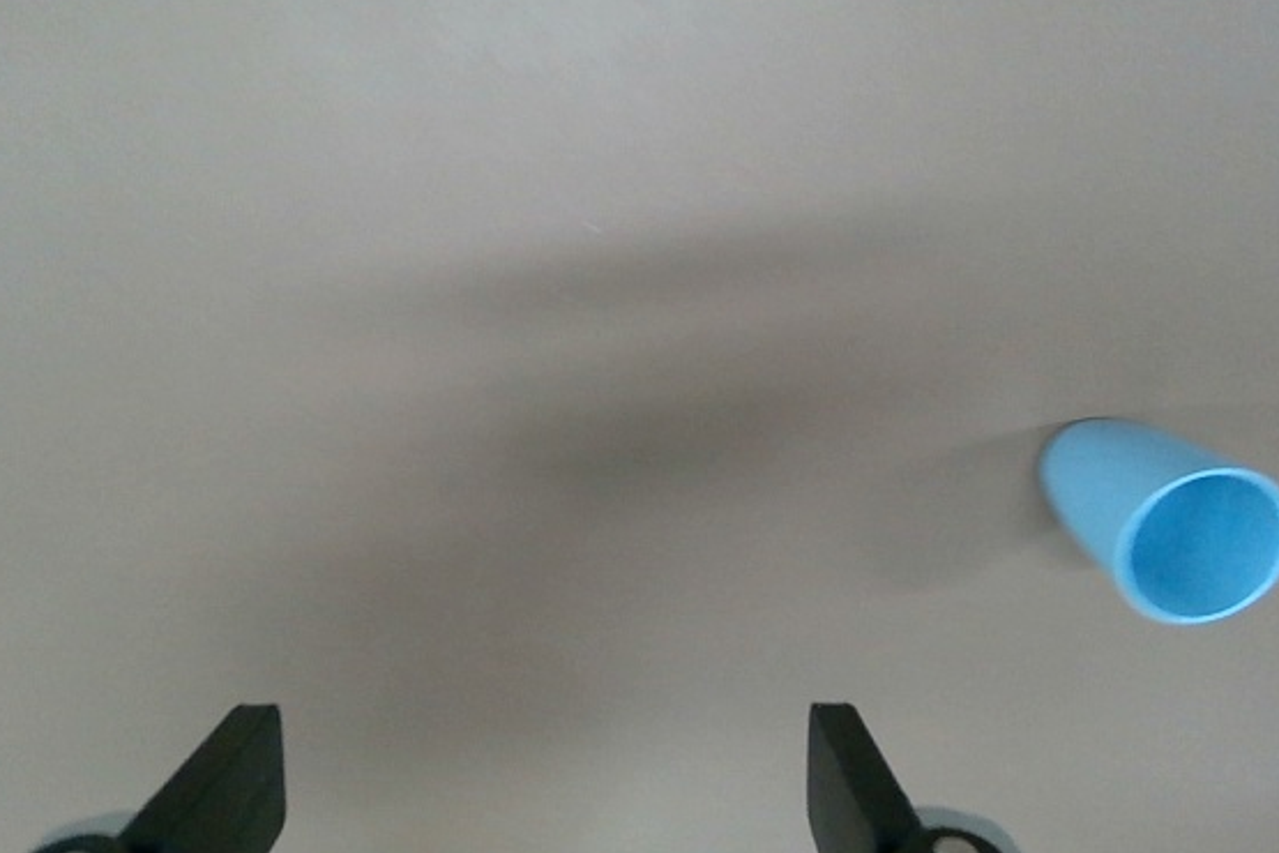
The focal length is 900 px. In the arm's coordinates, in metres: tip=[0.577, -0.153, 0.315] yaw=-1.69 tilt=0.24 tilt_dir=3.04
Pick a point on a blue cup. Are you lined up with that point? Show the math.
Blue cup: at (1192, 531)
Spot straight below the gripper: (581, 304)
Error right in the picture ~ 0.323 m
Error up in the picture ~ -0.116 m
Picture right, in the arm's axes = (cos(yaw), sin(yaw)) = (cos(-1.69), sin(-1.69)) = (-0.119, -0.993)
Picture up, in the arm's axes = (-sin(yaw), cos(yaw)) = (0.993, -0.119)
Move = error right * picture right + error up * picture up = 0.323 * (-0.119, -0.993) + (-0.116) * (0.993, -0.119) = (-0.154, -0.307) m
Goal = tip + move = (0.577, -0.153) + (-0.154, -0.307) = (0.423, -0.460) m
Length of the move = sqrt((-0.154)**2 + (-0.307)**2) = 0.343 m
Lined up (within 0.02 m)? 0.343 >= 0.02, so no
